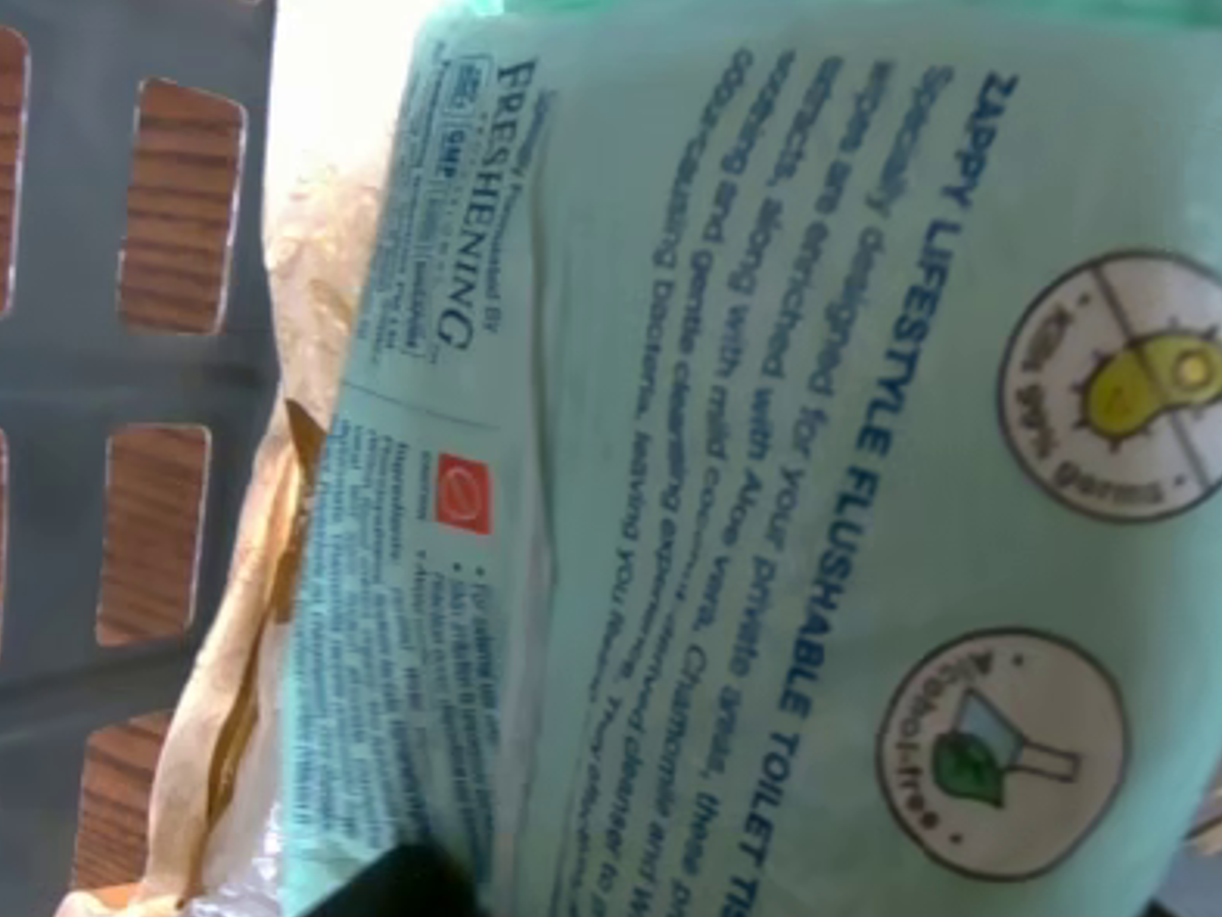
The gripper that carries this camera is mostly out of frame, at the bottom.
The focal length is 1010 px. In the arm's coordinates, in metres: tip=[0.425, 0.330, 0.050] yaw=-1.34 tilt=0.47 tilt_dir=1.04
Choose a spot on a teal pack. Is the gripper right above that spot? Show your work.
Teal pack: at (887, 281)
Going straight down, the gripper lands at: (717, 906)
Gap right in the image ≈ 0.020 m
Gap up in the image ≈ 0.054 m
Image right, in the arm's axes = (cos(yaw), sin(yaw)) = (cos(-1.34), sin(-1.34)) = (0.229, -0.973)
Image up, in the arm's axes = (-sin(yaw), cos(yaw)) = (0.973, 0.229)
Move = gap right × image right + gap up × image up = 0.020 × (0.229, -0.973) + 0.054 × (0.973, 0.229) = (0.057, -0.007) m
New position = tip + move = (0.425, 0.330) + (0.057, -0.007) = (0.482, 0.323) m
Length of the move = √(0.057² + (-0.007)²) = 0.057 m
Lined up (within 0.02 m)? 0.057 ≥ 0.02, so no
